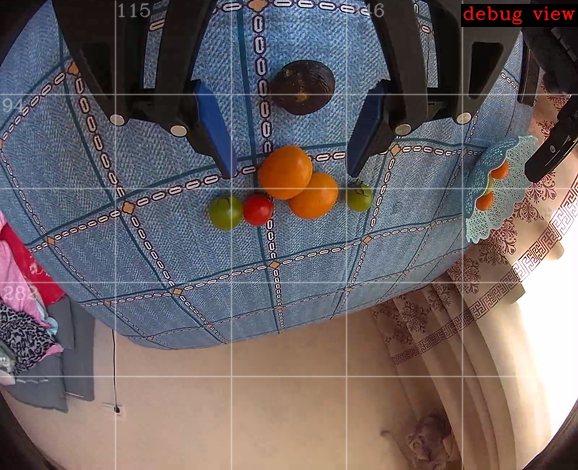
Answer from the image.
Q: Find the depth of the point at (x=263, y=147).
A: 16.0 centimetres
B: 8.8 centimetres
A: A
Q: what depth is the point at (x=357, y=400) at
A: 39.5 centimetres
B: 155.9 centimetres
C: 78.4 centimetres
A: C
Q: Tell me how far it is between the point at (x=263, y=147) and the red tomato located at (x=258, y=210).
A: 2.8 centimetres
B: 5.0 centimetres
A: B
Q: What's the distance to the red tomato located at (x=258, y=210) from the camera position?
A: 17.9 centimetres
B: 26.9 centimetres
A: A
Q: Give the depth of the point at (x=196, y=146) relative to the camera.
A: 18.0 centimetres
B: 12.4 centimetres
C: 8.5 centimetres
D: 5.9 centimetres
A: C
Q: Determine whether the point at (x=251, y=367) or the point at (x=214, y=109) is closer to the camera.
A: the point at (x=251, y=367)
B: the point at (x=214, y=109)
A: B
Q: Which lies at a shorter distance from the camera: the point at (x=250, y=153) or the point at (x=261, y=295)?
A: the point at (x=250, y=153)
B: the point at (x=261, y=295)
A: A
